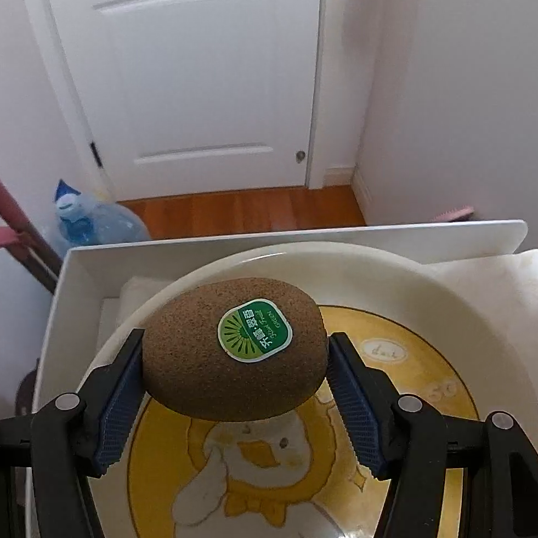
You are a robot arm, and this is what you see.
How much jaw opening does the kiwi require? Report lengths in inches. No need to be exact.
about 2 inches
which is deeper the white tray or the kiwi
the white tray
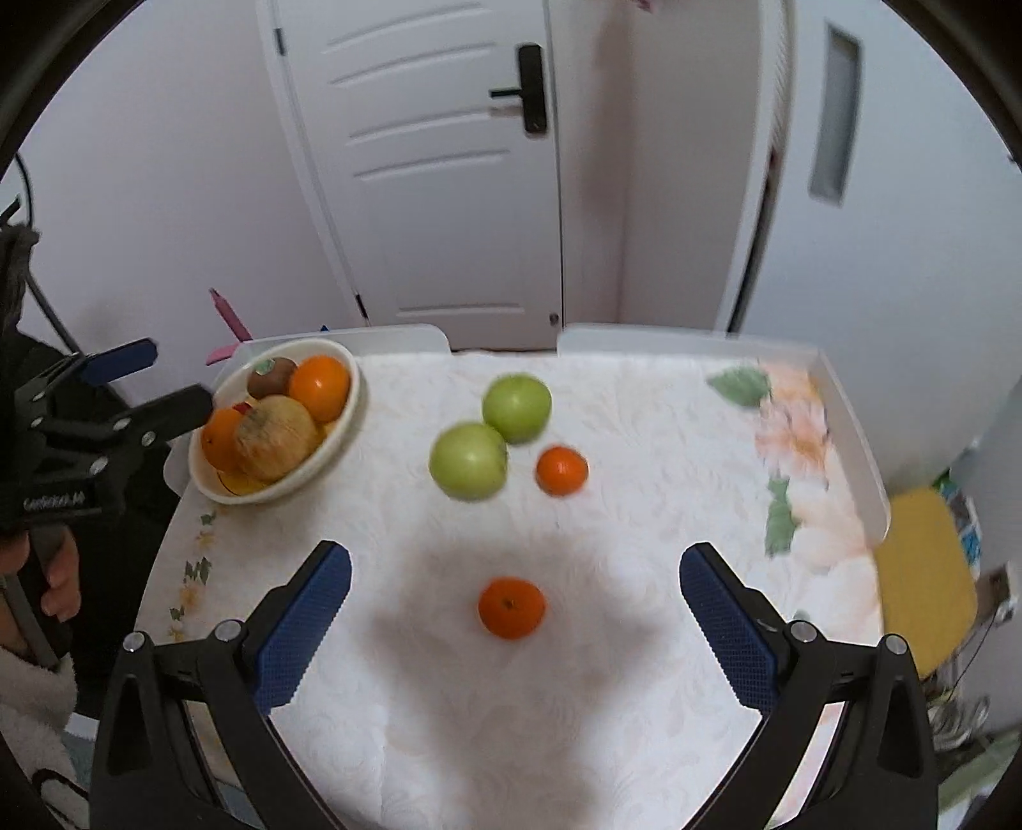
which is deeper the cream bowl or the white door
the white door
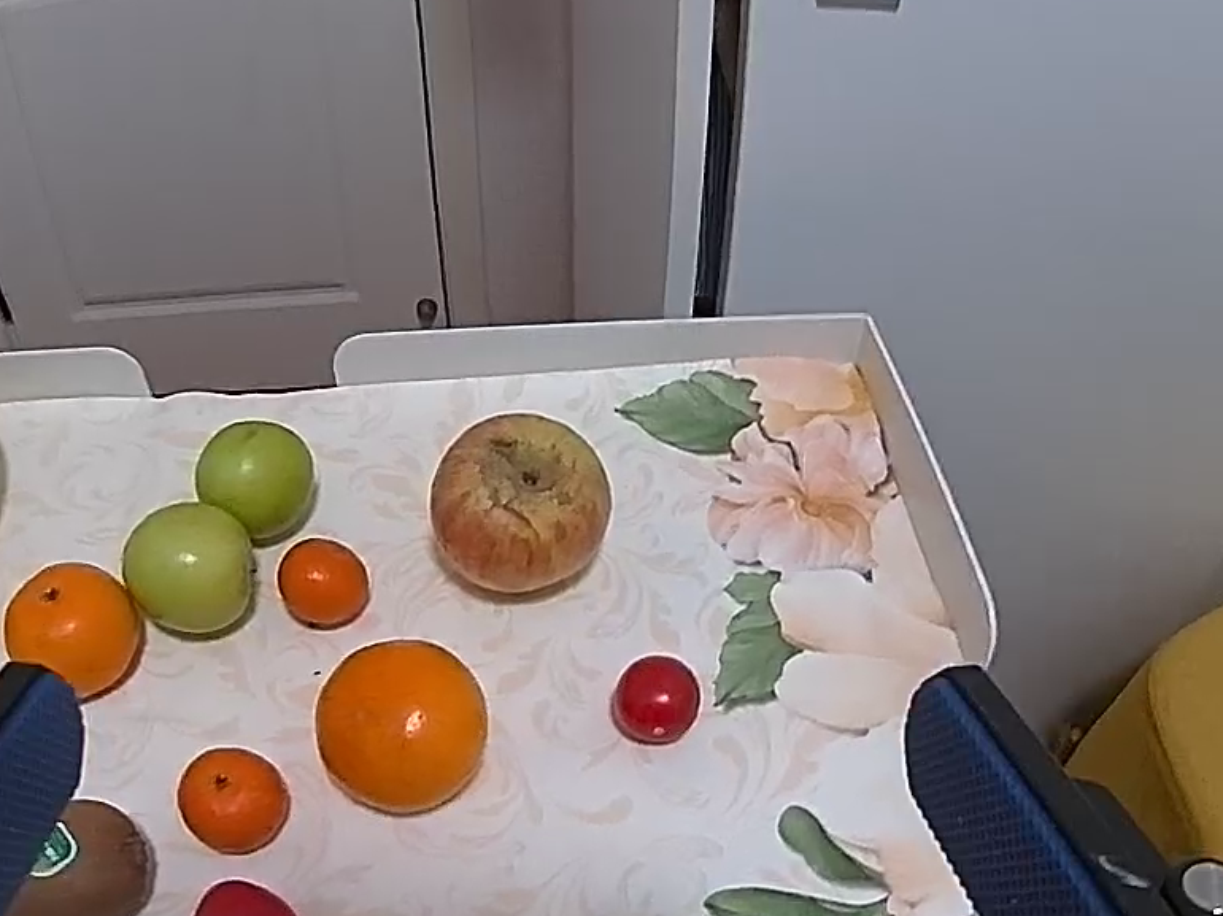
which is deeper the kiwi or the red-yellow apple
the red-yellow apple
